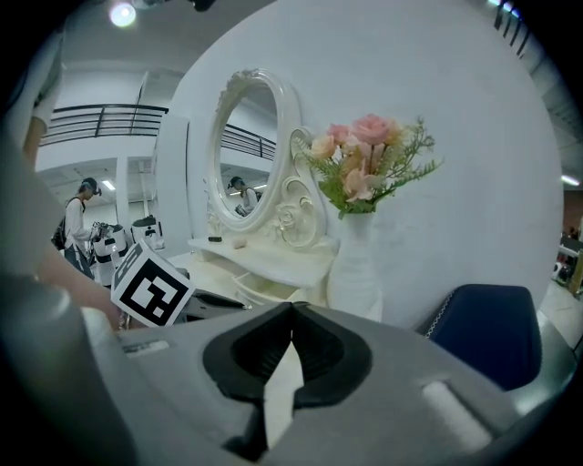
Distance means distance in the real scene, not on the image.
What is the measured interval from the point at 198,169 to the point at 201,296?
965mm

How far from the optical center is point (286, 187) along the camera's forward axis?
0.355 meters

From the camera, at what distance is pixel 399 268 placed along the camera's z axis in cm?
27.0

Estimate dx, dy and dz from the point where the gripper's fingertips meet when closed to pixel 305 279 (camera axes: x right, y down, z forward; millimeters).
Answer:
(28, 30, 128)

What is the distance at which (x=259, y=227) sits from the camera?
45.7 centimetres

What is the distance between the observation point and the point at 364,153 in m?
0.146

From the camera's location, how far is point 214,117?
511 mm

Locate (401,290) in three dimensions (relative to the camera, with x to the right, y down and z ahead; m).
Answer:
(0.264, 0.142, 0.271)

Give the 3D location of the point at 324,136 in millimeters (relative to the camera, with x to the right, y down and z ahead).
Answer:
(43, -133, 165)

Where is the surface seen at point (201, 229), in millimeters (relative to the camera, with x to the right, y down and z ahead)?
(-668, -23, 890)

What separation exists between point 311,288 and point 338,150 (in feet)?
0.736

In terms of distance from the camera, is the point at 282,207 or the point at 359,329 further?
the point at 282,207

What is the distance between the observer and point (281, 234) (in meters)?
0.402

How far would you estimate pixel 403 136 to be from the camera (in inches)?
4.08

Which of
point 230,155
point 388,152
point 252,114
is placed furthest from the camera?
point 230,155

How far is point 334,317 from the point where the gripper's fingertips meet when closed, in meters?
0.044

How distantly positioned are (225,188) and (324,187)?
572mm

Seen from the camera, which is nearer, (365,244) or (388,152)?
(388,152)

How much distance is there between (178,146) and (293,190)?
127.2cm

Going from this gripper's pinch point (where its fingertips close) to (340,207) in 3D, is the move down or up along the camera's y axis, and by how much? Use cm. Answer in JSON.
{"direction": "up", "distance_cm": 9.3}

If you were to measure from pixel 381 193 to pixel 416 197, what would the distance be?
6.12 inches

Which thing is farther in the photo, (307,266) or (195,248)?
(195,248)

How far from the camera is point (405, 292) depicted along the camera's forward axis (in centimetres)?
26.4

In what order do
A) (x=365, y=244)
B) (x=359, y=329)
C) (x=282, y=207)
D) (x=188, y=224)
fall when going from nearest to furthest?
(x=359, y=329)
(x=365, y=244)
(x=282, y=207)
(x=188, y=224)

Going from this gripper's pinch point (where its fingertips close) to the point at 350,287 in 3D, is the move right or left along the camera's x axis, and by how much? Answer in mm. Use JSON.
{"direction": "right", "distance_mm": 104}

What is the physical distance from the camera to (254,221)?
45.0cm

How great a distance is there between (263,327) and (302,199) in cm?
30.8
